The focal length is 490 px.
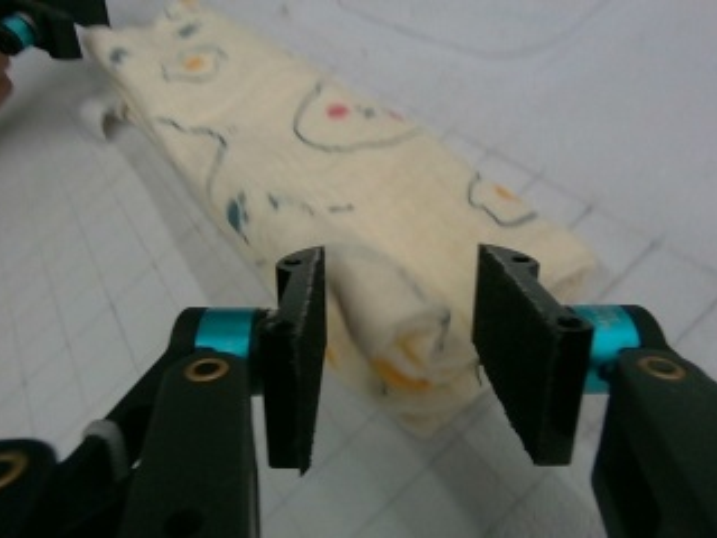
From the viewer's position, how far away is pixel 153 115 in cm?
21.2

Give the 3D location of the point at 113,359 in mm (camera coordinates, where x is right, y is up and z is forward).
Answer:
(-94, -35, 185)

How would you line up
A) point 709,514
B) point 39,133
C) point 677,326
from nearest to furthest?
point 709,514 → point 677,326 → point 39,133

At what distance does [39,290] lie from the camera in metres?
0.23

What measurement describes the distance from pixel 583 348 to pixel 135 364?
0.525 feet

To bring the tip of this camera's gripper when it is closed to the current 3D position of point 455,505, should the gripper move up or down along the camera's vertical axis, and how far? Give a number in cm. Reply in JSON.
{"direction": "down", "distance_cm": 4.8}

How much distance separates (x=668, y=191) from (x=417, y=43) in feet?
0.40

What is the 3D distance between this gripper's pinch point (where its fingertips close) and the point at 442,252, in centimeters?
1.8

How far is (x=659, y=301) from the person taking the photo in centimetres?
12.1

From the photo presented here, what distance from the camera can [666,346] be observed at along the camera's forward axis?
7.4cm

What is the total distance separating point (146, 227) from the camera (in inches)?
8.64

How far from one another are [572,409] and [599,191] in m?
0.09

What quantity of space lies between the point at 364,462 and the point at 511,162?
10.3 centimetres

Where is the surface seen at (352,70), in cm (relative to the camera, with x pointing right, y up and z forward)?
(-0.3, 8.8, 21.6)

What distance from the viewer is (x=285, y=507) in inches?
5.14

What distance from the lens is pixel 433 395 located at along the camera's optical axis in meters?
0.12

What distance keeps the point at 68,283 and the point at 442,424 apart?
18.7cm

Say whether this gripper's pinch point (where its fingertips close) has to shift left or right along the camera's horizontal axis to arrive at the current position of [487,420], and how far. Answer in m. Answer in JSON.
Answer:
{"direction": "right", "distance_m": 0.025}

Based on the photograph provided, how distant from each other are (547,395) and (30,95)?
0.44 m

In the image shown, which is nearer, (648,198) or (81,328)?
(648,198)

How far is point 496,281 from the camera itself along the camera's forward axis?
0.09m

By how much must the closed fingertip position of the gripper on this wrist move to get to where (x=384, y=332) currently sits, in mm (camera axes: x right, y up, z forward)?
(-2, -5, -13)

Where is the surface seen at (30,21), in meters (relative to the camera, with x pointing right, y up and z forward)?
(-0.168, 0.127, 0.245)

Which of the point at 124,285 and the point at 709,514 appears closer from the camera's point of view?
the point at 709,514

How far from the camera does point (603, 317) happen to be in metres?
0.08

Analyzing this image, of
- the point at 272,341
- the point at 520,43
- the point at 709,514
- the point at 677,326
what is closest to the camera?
the point at 709,514
